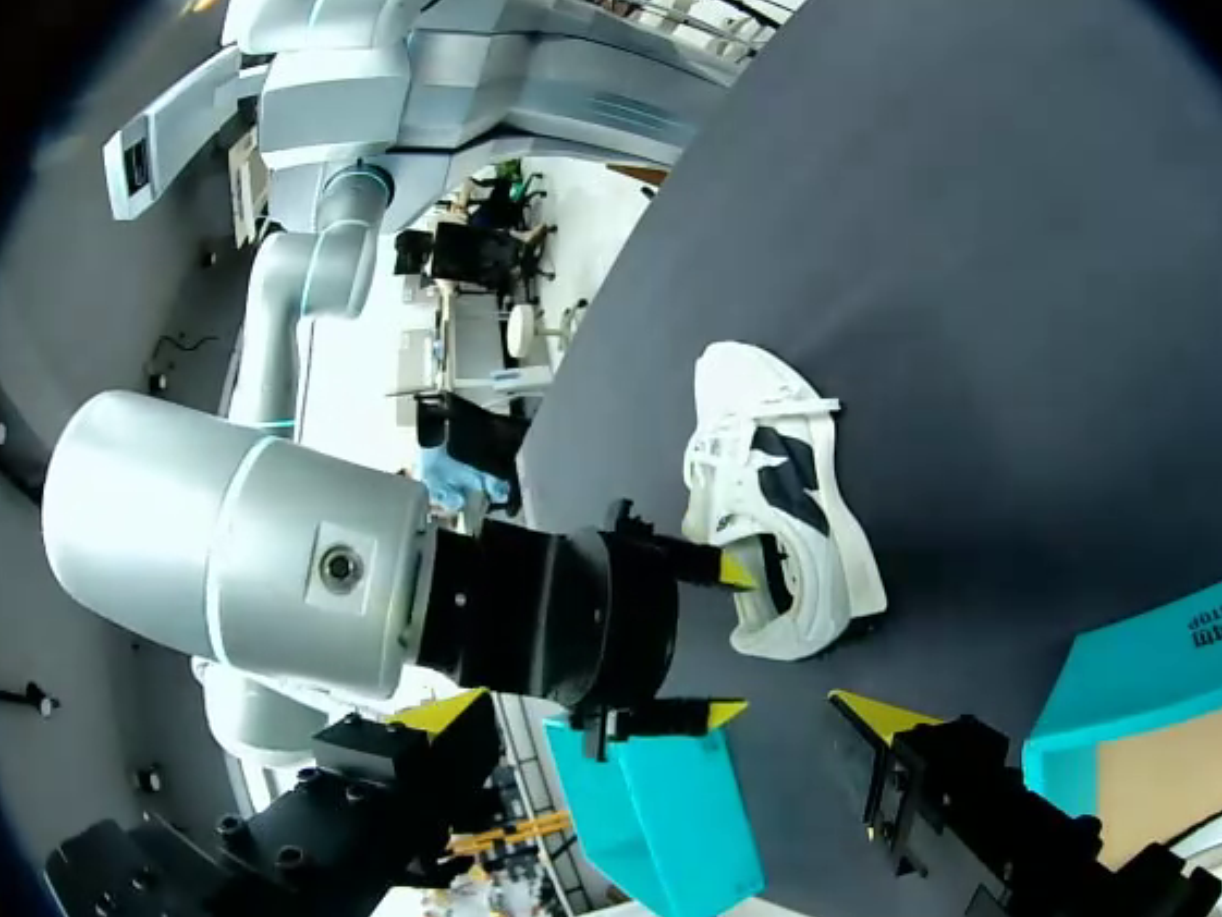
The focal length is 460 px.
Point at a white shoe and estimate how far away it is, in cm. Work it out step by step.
Position in the image: (759, 460)
Edge pixels: (685, 518), (835, 482)
Span in pixels = √((835 − 685)² + (518 − 482)²) = 154 px
Real span ≈ 12.6 cm
Depth = focal length × real span / span in pixels = 460 × 12.6 / 154 = 37.6 cm
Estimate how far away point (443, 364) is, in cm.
310.1
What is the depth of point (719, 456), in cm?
35.7
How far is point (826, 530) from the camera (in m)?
0.328
